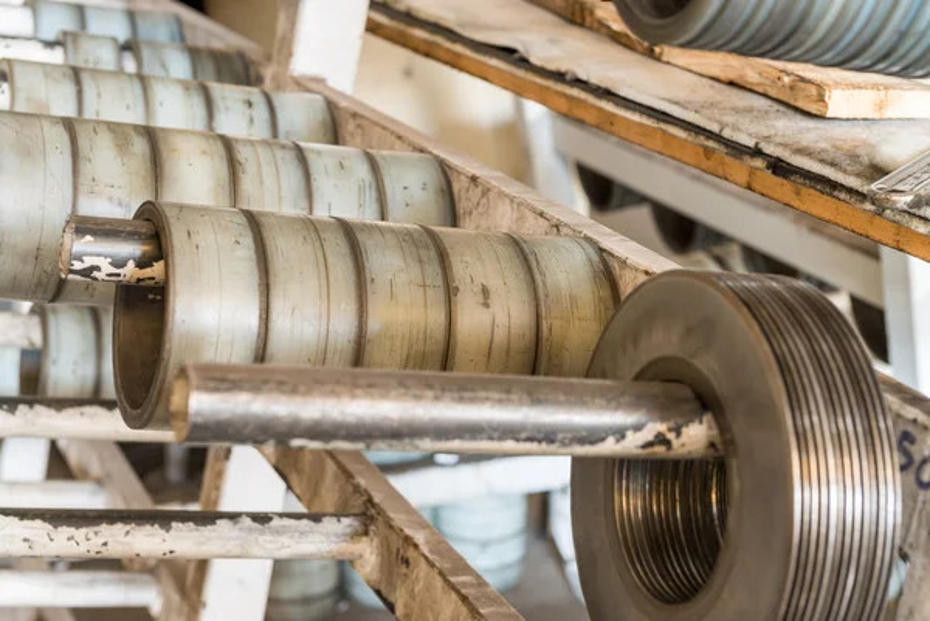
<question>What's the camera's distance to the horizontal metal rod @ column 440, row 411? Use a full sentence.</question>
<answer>The depth of the horizontal metal rod @ column 440, row 411 is 1183 millimetres.</answer>
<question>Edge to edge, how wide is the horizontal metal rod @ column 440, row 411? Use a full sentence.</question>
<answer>The true width of the horizontal metal rod @ column 440, row 411 is 44 millimetres.</answer>
